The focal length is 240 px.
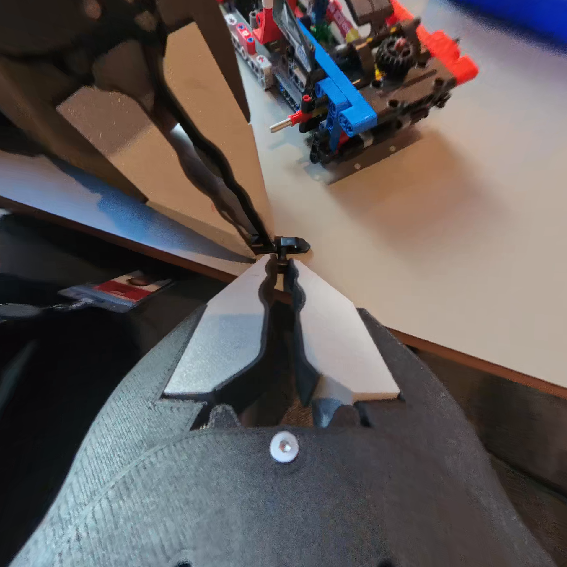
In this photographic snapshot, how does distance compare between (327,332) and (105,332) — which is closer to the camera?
(327,332)

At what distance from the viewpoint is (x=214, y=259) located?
0.527ft

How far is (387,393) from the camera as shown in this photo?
0.064 meters

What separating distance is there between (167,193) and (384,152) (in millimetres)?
165

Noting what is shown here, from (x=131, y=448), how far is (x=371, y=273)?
148mm

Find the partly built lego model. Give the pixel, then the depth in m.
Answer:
(353, 92), 0.136 m

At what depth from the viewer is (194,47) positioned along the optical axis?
100 mm

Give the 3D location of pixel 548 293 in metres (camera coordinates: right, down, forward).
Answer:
(0.174, 0.007, 0.156)

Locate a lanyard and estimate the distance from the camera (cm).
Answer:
(122, 291), 15.3 cm

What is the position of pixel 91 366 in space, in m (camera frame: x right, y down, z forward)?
(-0.167, 0.072, 0.207)

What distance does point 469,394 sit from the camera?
80.6 cm

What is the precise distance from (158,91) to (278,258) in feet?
0.321

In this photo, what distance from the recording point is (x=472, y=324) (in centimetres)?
15.0

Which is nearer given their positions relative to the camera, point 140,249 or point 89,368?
point 140,249

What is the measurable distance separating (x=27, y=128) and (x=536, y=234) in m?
0.285

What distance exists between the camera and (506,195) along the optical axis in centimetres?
17.6

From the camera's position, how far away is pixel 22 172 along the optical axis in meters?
0.178

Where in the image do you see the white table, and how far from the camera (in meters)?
(429,245), 0.165 meters

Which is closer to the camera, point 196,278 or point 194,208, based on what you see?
point 194,208

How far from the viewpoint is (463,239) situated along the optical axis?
0.167 m

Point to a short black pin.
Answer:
(281, 257)
